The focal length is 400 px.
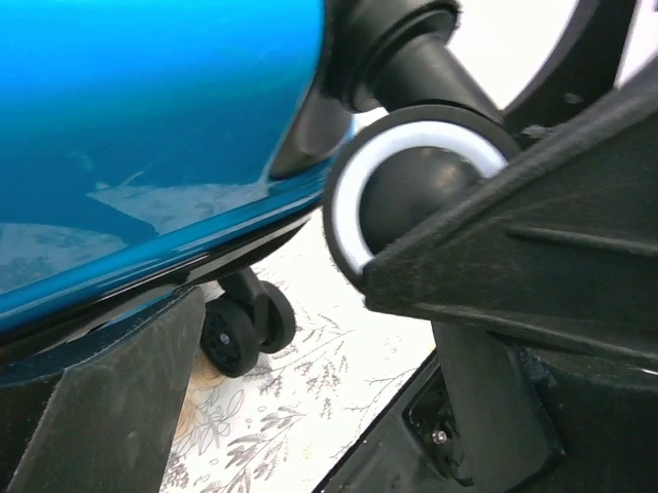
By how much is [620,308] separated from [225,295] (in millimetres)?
225

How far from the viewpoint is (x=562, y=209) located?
83mm

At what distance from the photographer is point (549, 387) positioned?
0.074 m

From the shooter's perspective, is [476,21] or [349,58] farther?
[476,21]

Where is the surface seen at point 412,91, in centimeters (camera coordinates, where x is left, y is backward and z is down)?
(-2.4, -10.6, -4.2)

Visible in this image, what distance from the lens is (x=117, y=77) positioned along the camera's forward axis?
0.066m

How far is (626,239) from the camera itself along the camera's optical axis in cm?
8.1

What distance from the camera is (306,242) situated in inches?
15.21

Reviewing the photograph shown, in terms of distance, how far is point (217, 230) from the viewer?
0.122 metres

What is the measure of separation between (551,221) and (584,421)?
40 millimetres

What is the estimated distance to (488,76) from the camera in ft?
1.847

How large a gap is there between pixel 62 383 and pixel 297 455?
257 mm

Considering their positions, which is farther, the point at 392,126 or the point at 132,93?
the point at 392,126

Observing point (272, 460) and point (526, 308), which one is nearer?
point (526, 308)

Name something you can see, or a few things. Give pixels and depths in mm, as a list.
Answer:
- white-ringed wheel (411, 190): 100 mm
- shell (153, 123): 75 mm

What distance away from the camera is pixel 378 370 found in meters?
0.366

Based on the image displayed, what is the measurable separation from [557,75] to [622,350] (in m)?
0.095

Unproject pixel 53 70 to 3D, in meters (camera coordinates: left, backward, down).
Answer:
(0.041, -0.060, -0.027)
